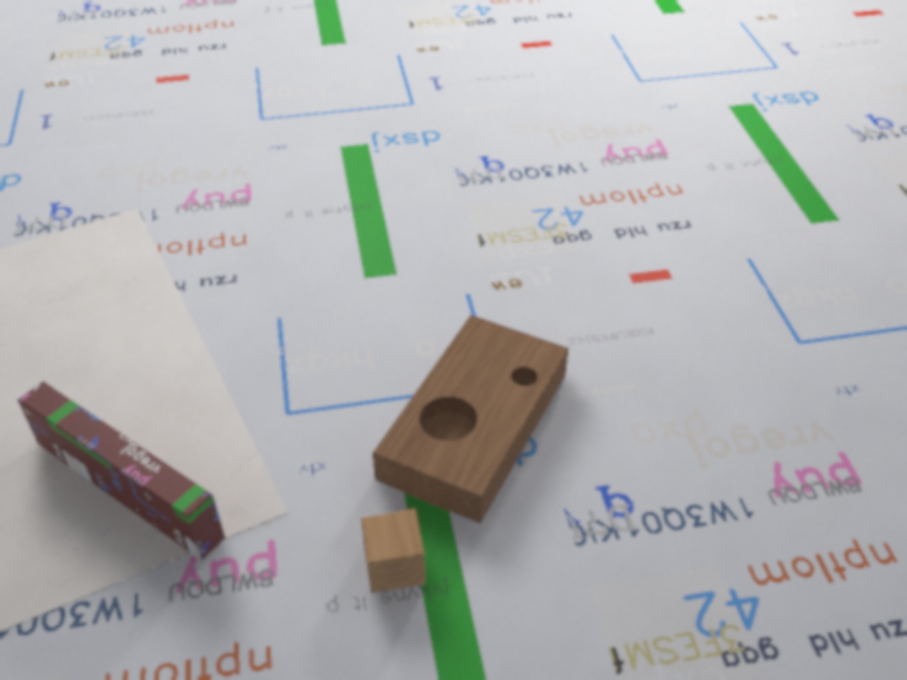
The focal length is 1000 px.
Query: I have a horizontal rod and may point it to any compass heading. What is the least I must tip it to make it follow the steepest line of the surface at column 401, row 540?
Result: Around 0 deg
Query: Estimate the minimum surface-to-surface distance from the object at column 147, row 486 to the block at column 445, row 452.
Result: Around 8 centimetres
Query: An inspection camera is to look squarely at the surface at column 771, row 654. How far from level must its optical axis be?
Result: Around 90 deg
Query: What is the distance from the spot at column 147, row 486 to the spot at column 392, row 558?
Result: Around 13 centimetres
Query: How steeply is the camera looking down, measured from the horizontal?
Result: Around 45 deg
